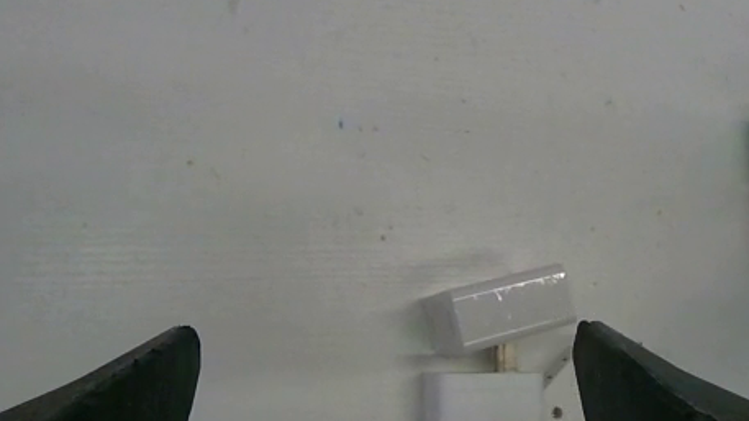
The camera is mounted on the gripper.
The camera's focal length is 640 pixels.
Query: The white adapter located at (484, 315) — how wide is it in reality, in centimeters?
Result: 2.7 cm
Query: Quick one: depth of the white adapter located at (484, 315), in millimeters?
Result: 275 mm
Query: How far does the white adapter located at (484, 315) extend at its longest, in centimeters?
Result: 6.6 cm
